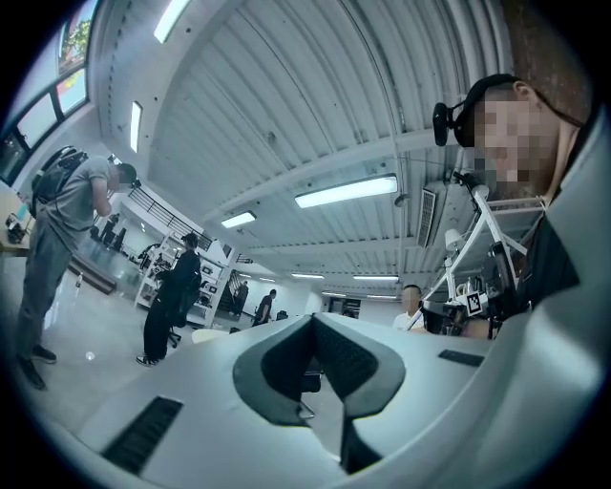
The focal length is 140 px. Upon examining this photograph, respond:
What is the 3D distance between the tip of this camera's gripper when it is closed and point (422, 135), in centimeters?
166.6

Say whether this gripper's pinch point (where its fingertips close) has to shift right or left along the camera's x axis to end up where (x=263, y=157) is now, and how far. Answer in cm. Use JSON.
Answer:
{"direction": "left", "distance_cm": 59.4}

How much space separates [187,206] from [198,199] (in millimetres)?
849

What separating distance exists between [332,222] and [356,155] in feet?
4.783

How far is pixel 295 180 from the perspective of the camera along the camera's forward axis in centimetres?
176.4

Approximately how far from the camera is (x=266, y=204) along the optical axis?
2.643 meters

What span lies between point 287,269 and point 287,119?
4.259 metres

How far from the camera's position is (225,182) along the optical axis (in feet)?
7.546

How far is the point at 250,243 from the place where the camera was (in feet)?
15.016

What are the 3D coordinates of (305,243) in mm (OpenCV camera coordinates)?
(-40, 31, 3635)

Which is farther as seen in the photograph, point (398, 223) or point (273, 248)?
point (273, 248)

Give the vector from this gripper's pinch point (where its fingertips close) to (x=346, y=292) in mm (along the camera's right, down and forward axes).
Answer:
(1331, 1722, 4660)

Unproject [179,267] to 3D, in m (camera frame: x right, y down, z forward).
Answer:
(-1.609, 0.330, 1.454)

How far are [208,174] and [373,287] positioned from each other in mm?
5715

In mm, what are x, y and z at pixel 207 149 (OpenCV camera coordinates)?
(-1510, -1399, 1699)

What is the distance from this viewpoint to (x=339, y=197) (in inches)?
62.23

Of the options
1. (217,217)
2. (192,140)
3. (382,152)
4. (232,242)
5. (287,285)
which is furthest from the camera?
(287,285)

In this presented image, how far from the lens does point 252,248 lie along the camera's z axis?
4.616m

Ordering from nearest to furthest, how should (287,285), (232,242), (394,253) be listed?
(394,253), (232,242), (287,285)

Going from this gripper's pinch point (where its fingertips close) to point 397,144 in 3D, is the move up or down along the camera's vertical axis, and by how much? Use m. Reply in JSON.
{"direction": "up", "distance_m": 0.960}

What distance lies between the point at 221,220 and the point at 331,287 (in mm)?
4094

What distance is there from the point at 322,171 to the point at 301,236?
6.522 ft

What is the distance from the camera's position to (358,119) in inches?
43.93

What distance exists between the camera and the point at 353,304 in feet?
16.037

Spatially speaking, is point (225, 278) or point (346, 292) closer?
point (225, 278)

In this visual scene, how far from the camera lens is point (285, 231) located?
338.4 centimetres
